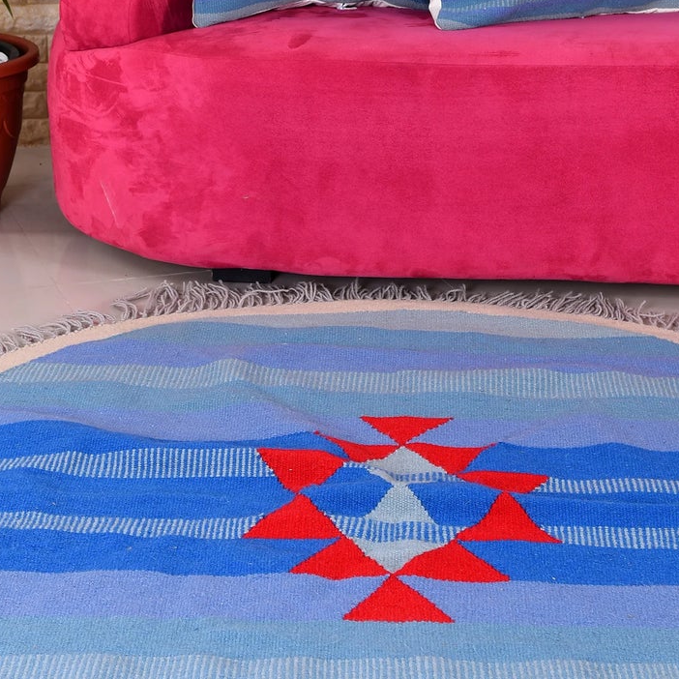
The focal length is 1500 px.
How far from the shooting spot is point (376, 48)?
233 cm

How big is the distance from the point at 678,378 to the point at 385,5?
90 centimetres

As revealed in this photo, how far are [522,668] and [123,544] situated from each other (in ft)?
1.58

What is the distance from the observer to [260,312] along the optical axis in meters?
2.37

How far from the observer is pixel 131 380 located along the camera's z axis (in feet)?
6.90

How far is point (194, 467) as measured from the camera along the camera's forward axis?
1.86m

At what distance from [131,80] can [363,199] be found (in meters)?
0.42

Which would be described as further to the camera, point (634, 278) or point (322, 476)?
point (634, 278)

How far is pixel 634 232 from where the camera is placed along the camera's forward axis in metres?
2.35

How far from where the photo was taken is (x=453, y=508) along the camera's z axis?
5.79 ft

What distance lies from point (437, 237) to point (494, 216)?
0.32 ft

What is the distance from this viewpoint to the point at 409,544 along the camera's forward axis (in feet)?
5.56

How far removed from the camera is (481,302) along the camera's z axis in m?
2.42

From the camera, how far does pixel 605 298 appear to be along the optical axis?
8.03 feet

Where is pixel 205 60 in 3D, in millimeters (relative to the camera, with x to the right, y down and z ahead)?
(-212, -440, 2341)

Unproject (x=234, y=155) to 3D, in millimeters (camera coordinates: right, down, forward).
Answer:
(-167, -293, 2366)

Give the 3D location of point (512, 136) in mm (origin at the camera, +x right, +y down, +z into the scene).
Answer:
(269, -316, 2312)

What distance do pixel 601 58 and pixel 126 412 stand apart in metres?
0.92

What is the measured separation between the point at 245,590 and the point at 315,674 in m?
0.17

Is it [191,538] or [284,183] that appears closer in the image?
[191,538]

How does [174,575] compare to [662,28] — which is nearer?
[174,575]

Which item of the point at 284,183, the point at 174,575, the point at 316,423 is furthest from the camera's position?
the point at 284,183

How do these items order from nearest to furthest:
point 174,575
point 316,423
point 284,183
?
point 174,575
point 316,423
point 284,183
